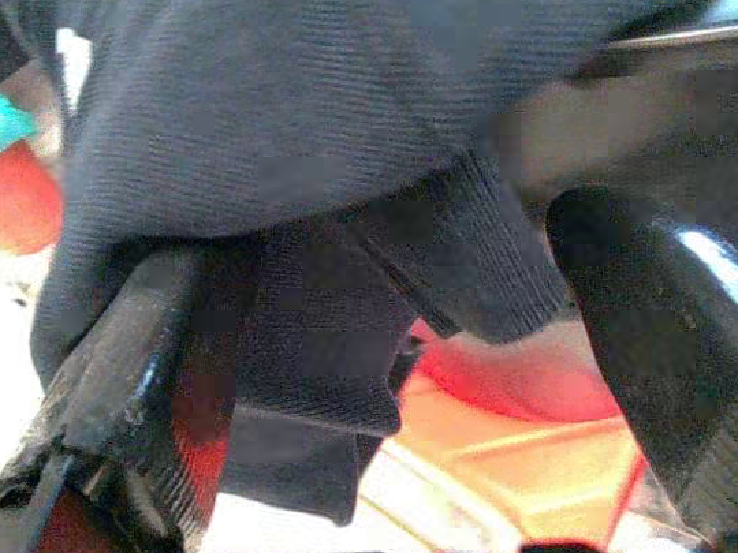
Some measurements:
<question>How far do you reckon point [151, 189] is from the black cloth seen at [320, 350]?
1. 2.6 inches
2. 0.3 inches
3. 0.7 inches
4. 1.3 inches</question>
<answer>1</answer>
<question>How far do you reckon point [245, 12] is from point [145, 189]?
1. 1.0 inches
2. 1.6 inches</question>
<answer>1</answer>
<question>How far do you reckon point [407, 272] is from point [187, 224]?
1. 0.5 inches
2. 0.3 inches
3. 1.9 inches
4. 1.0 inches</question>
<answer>3</answer>
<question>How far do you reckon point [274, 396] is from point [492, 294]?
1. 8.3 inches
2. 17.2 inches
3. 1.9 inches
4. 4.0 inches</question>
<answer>3</answer>
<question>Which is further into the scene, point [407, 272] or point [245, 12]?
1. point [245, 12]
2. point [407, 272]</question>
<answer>2</answer>
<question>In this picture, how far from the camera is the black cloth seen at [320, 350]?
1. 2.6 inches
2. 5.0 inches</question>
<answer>2</answer>
